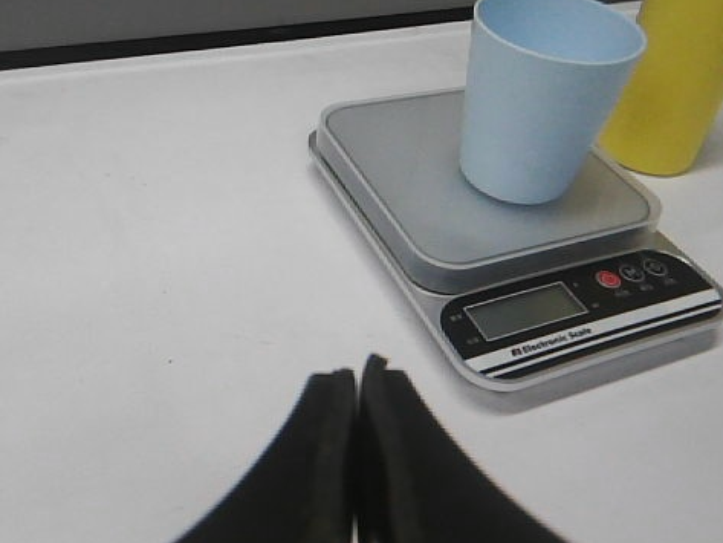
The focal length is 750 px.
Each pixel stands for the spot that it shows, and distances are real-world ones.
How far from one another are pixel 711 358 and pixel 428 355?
136 millimetres

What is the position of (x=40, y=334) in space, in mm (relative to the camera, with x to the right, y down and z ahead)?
(-139, 27, 327)

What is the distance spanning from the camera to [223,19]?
539 millimetres

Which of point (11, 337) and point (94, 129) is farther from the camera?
point (94, 129)

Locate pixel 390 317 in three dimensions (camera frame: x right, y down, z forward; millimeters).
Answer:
(14, 22, 357)

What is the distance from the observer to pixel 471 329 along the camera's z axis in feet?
1.08

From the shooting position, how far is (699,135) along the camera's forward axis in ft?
1.47

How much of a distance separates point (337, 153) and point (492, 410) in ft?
0.52

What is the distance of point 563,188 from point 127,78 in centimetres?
29.6

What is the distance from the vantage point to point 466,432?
1.029ft

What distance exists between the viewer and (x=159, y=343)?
1.084 ft

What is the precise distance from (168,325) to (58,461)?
7.7cm

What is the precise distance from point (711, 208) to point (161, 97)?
348mm

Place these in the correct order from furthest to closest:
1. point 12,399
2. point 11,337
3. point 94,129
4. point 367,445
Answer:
point 94,129
point 11,337
point 12,399
point 367,445

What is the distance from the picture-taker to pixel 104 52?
1.693 ft

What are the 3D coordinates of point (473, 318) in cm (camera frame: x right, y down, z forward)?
(4.9, 2.1, 33.2)

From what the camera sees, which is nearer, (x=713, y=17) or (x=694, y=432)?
(x=694, y=432)

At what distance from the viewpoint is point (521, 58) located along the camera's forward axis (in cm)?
30.9

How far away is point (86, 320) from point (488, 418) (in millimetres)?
182

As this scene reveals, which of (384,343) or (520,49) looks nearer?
(520,49)

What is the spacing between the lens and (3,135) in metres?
0.43

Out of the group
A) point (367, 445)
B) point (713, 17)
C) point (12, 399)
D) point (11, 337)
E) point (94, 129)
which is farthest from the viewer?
point (94, 129)

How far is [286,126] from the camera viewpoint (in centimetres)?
47.2
